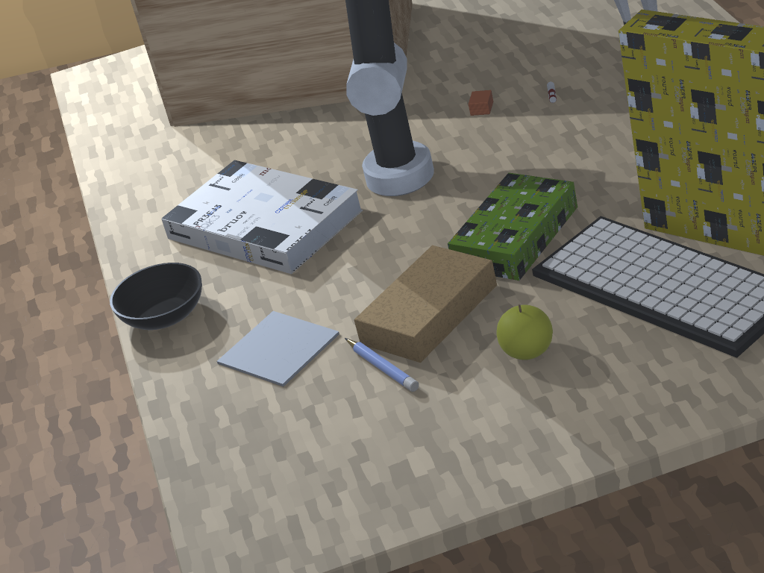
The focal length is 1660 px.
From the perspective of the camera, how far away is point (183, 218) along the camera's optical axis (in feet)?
7.304

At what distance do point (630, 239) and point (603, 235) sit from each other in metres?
0.036

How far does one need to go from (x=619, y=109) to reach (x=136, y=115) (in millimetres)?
765

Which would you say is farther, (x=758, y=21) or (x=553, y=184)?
(x=758, y=21)

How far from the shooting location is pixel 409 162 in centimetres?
222.5

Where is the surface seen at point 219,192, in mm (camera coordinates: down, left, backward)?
(-129, 222, -2265)

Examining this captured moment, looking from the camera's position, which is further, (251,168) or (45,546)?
(45,546)

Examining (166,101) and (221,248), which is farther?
(166,101)

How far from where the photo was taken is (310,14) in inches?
94.17

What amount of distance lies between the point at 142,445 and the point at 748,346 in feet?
5.024

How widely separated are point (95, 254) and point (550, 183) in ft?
5.824

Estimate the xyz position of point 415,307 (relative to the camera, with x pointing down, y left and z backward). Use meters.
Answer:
(0.024, -0.040, -1.947)

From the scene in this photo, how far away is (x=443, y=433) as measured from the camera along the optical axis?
71.38 inches

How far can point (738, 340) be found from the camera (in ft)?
5.961

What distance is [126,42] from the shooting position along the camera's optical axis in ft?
14.668

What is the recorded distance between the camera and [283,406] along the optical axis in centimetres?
190.8

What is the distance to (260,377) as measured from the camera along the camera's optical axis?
1.960 meters

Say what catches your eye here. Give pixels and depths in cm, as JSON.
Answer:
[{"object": "book", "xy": [262, 215], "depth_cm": 219.1}, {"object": "block", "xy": [480, 102], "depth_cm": 234.8}]
